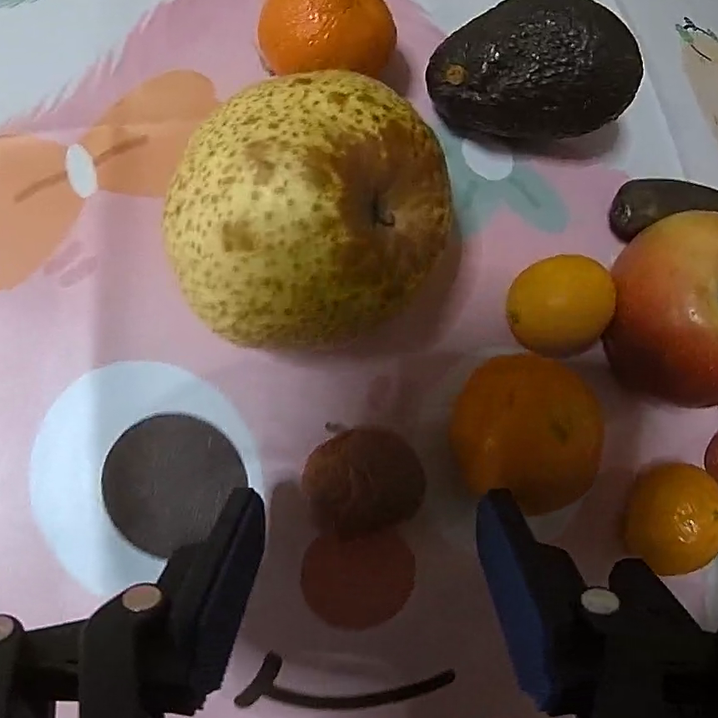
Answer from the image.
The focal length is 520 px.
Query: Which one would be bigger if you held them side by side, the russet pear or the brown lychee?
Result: russet pear
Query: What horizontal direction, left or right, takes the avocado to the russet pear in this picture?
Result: left
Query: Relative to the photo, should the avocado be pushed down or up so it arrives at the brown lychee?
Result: down
